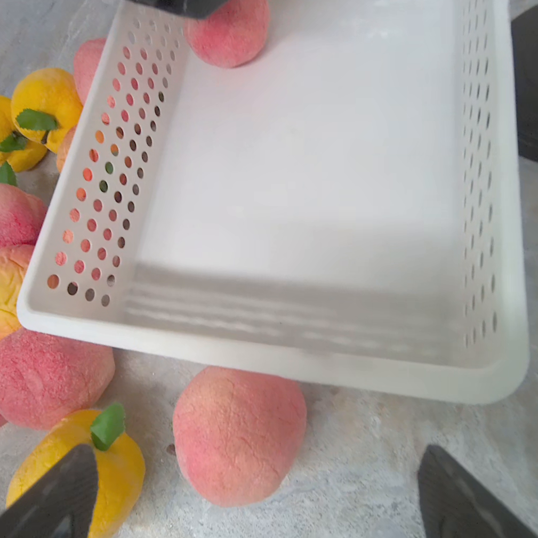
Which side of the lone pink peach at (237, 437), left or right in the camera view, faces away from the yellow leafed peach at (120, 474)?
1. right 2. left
1
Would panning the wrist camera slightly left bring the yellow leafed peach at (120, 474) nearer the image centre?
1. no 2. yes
2
